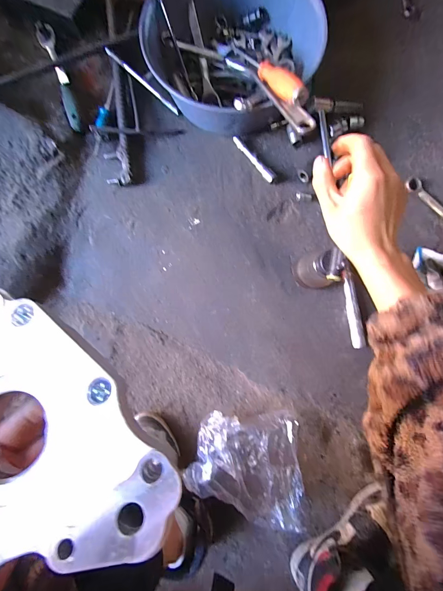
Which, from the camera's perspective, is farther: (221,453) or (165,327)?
(165,327)

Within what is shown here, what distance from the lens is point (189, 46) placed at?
560mm

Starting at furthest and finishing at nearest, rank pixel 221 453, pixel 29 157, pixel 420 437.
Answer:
1. pixel 29 157
2. pixel 221 453
3. pixel 420 437

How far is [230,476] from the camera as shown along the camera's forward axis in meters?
0.509

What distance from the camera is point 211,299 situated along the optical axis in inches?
23.44

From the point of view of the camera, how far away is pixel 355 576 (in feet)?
1.506

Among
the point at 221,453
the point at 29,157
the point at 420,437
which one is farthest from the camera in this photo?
the point at 29,157

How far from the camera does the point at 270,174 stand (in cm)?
57.6

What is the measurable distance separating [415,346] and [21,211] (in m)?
0.706

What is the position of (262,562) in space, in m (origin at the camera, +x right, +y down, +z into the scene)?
(0.082, 0.532, 0.572)

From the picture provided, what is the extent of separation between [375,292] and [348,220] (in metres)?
0.081

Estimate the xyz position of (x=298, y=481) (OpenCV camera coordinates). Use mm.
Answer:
(143, 344, 530)

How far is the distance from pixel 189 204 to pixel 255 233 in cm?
14.9

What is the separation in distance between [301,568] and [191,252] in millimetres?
629

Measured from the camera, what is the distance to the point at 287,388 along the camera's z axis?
60.5 centimetres

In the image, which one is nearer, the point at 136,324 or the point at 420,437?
the point at 420,437

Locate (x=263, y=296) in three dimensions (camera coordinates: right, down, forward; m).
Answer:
(0.084, 0.002, 0.571)

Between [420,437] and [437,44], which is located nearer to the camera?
[420,437]

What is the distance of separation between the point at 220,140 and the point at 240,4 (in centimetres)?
26.9

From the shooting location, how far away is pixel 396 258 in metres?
0.297

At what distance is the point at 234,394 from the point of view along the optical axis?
0.617 metres

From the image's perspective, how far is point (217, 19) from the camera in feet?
1.937

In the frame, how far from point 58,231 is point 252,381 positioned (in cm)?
52.3
